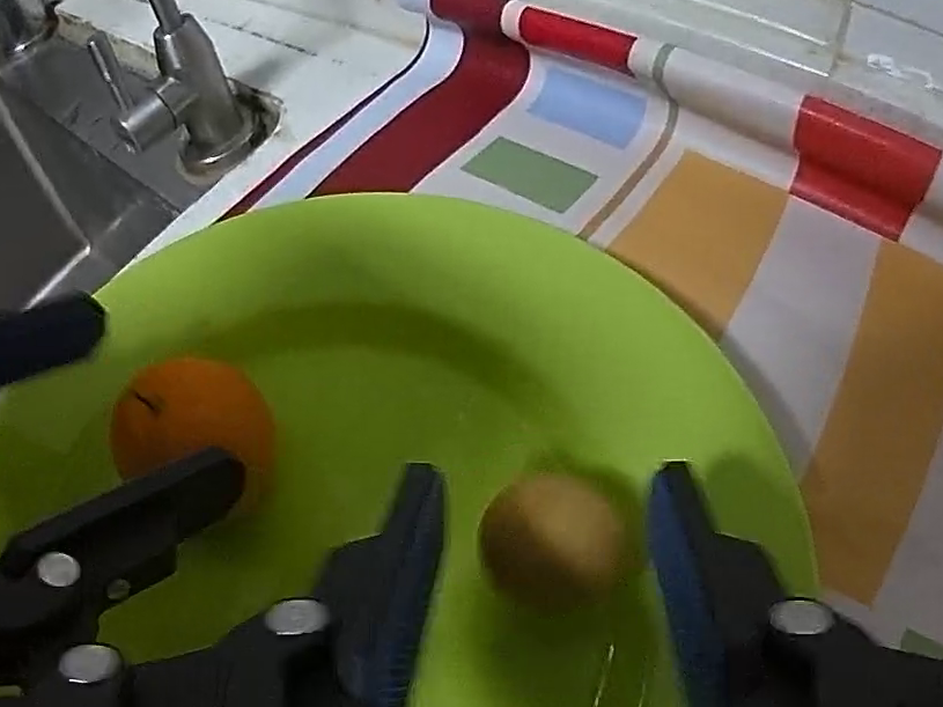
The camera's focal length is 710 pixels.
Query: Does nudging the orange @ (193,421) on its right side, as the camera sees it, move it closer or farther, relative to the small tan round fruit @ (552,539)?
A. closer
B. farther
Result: B. farther
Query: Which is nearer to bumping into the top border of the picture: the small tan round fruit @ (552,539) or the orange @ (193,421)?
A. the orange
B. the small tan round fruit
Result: A. the orange
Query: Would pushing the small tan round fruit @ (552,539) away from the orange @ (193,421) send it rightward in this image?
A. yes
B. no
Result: A. yes
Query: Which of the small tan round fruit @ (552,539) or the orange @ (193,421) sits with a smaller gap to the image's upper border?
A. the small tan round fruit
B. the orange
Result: B. the orange
